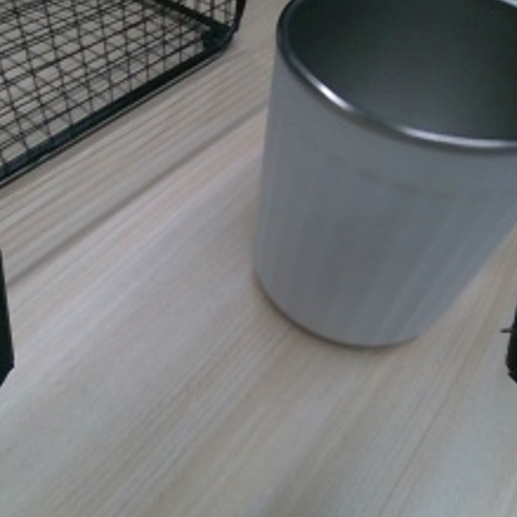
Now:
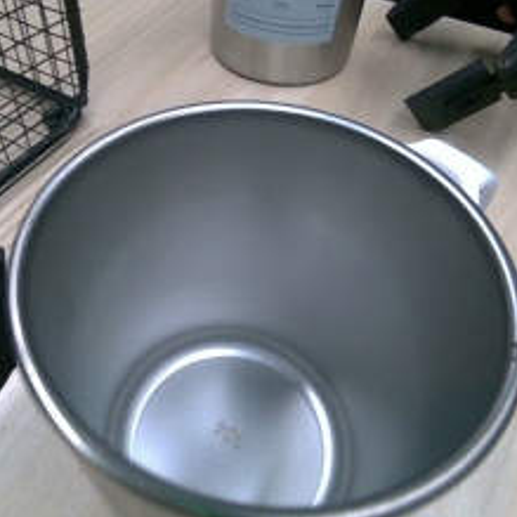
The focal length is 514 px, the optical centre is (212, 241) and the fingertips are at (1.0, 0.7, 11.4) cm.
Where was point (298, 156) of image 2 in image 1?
[444, 26]
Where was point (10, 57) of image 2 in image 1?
out of view
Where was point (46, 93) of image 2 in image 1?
[197, 19]
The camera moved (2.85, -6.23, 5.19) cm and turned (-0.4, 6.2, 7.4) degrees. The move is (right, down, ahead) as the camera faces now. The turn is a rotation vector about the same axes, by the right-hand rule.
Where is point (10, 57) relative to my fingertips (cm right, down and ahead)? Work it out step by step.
Match in image 1: out of view, so can't triangulate
Estimated depth ≈ 29.1 cm
Right of the camera = (x - centre x) · depth / focal length = (10 - 212) · 29.1 / 514 = -11.4 cm
Down from the camera = (y - centre y) · depth / focal length = (57 - 241) · 29.1 / 514 = -10.4 cm
From the fingertips = (right, down, depth) - fingertips = (-11.4, -10.4, 29.1) - (1.0, 0.7, 11.4) = (-12.4, -11.1, 17.7) cm
Is that point where the fingertips would close? no
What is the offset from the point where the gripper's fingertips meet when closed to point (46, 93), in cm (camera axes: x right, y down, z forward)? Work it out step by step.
Match in image 1: (197, 19)
Lens distortion: small
Corrected for the turn = (197, 19) rotated by (0.4, -6.2, -7.4) degrees = (112, 19)
Shift in y = 19 - 93 = -74 px
Pixels from centre = 19 - 241 = -222 px
Depth = (focal length · move down - pixels from centre · move ahead) / shift = (514 · (-6.23) - (-222) · 5.19) / (-74) = (-3202.22 - (-1152.18)) / (-74) = -2050.04 / (-74) = 27.7 cm
Right of the camera = (x - centre x) · depth / focal length = (46 - 212) · 27.7 / 514 = -8.9 cm
Down from the camera = (y - centre y) · depth / focal length = (93 - 241) · 27.7 / 514 = -8.0 cm
From the fingertips = (right, down, depth) - fingertips = (-8.9, -8.0, 27.7) - (1.0, 0.7, 11.4) = (-9.9, -8.7, 16.3) cm
Is that point where the fingertips would close? no
